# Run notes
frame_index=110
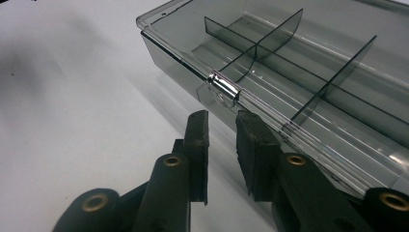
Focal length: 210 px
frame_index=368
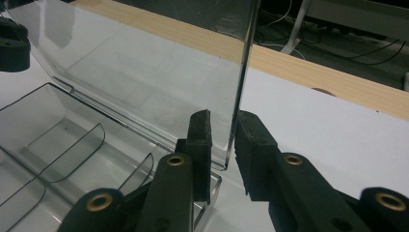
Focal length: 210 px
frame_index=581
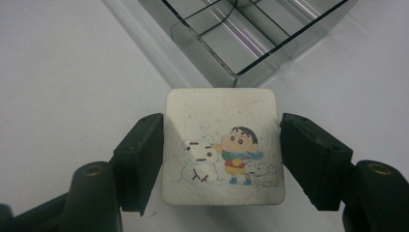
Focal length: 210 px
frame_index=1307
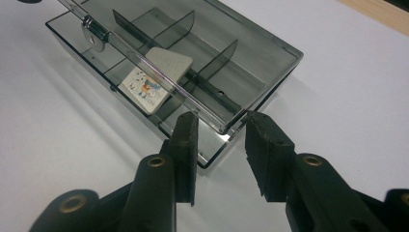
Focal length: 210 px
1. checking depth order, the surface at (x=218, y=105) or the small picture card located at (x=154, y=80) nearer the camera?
the small picture card located at (x=154, y=80)
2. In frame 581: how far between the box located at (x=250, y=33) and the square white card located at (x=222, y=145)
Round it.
5 in
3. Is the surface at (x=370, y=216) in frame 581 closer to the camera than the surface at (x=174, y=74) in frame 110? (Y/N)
Y
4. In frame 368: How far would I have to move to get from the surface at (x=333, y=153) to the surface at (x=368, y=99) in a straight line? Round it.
6 in
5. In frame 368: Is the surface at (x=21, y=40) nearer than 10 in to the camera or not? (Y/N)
Y
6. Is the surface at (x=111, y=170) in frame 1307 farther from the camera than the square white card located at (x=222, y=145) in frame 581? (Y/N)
Y
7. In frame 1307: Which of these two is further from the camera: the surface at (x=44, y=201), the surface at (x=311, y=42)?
the surface at (x=311, y=42)
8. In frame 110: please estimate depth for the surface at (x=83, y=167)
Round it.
6 in
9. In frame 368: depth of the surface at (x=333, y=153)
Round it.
8 in
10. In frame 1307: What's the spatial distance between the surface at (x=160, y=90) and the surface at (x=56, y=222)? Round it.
5 in
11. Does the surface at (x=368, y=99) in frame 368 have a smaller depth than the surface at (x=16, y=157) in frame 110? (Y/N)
N
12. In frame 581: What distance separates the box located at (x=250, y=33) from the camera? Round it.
7 in
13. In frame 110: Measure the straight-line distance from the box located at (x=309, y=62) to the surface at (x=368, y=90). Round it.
2 in
